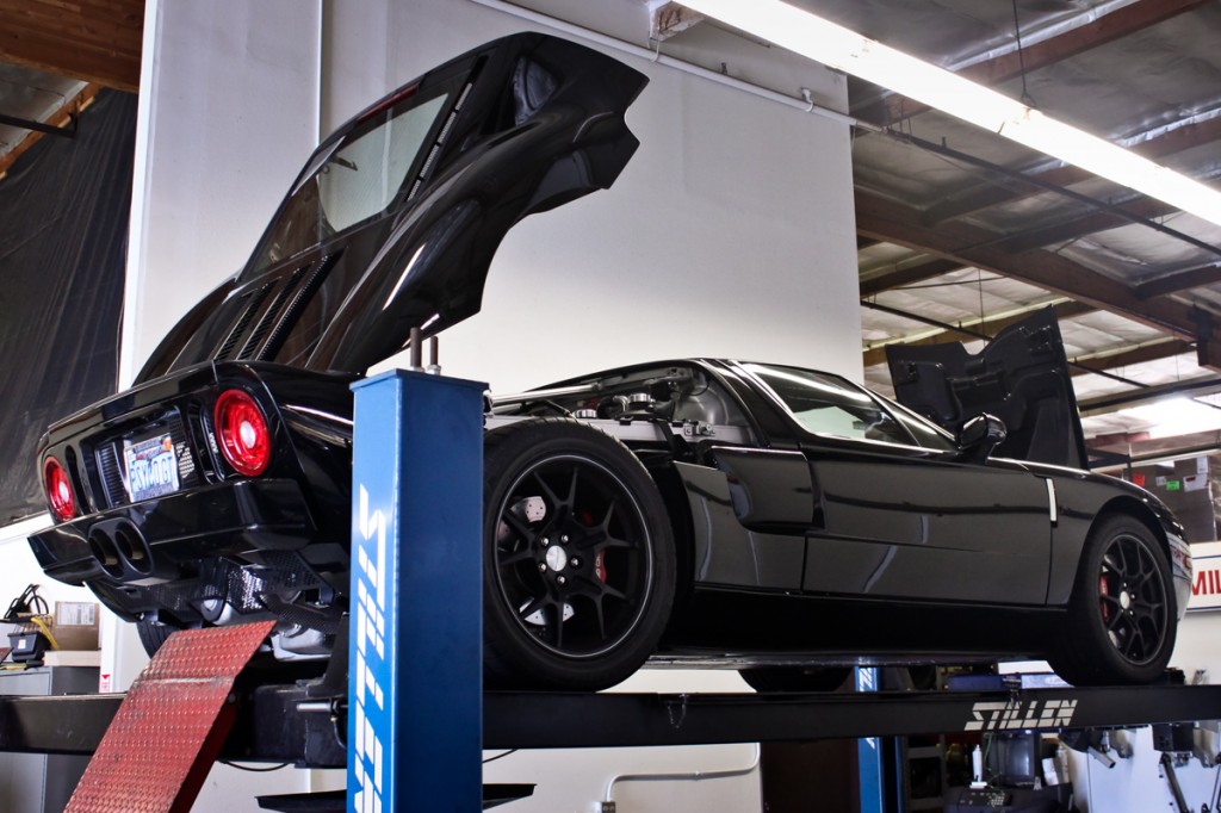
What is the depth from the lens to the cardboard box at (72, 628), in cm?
541.4
